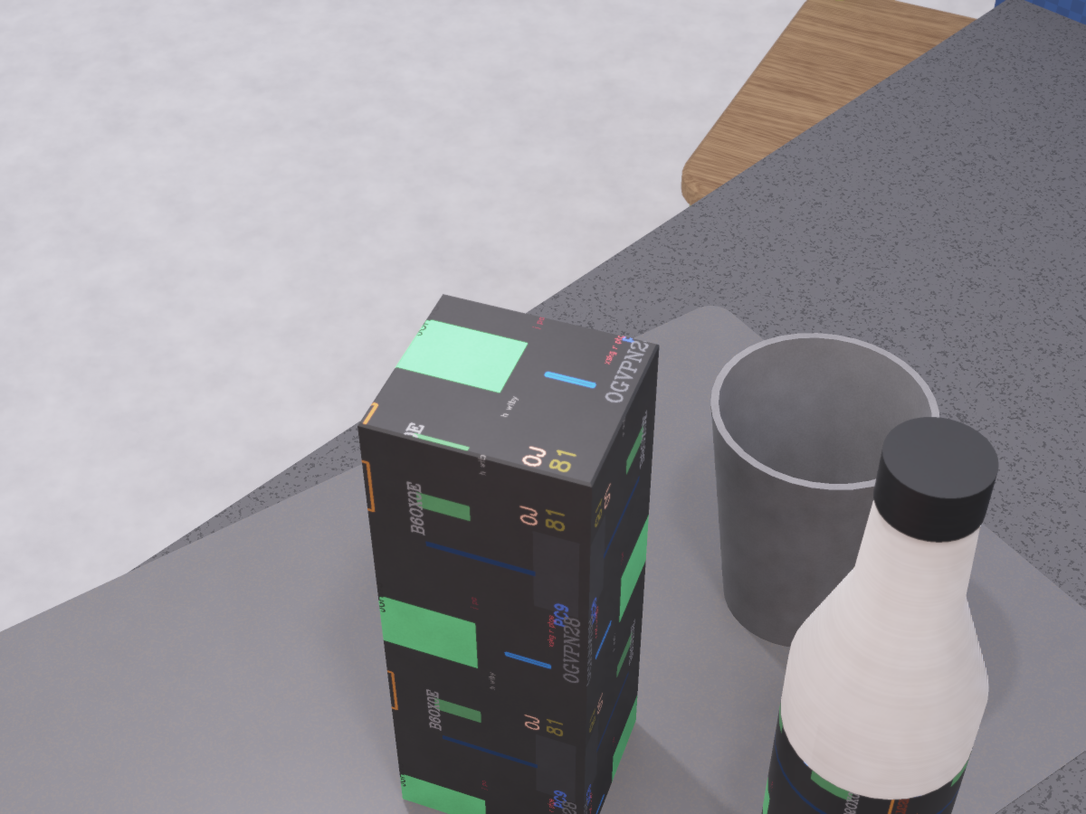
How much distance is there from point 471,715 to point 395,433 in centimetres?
13.3

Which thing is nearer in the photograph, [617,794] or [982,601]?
[617,794]

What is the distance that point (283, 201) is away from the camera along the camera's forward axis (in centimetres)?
219.7

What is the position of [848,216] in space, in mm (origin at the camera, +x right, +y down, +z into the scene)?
(170, -106, 869)

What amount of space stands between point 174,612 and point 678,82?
188.1 centimetres

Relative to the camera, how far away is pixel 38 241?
6.998 feet

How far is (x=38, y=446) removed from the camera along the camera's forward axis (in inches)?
72.67

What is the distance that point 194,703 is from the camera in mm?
633

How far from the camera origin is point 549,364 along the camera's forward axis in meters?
0.48

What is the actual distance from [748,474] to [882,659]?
150 millimetres

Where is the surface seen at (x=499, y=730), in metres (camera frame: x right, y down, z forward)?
(-0.015, 0.113, 0.544)

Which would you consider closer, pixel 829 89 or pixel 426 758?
pixel 426 758

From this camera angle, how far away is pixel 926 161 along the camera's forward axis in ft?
2.98

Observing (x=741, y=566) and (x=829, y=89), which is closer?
(x=741, y=566)

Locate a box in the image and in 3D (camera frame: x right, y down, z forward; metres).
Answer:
[511, 555], at (-0.010, 0.045, 0.476)

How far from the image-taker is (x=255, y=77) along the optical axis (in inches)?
95.75

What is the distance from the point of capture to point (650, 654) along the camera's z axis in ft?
2.13

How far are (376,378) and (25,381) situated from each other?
0.43 meters
